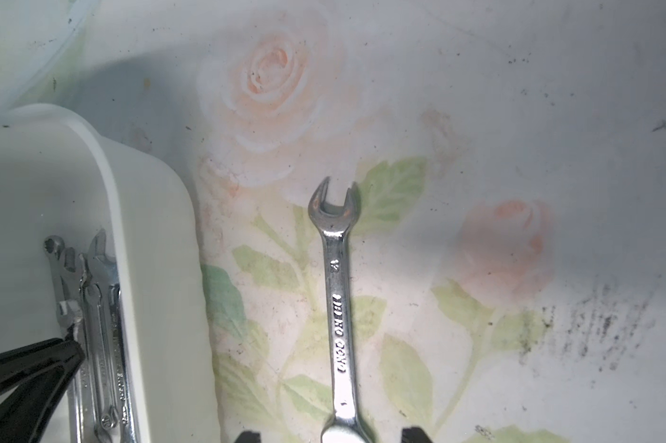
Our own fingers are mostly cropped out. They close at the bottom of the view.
From fingertips to the open-ended wrench at column 69, row 270, what's the distance, in centimetres? A rough figure will do. Reply in plain English.
=> 24 centimeters, roughly.
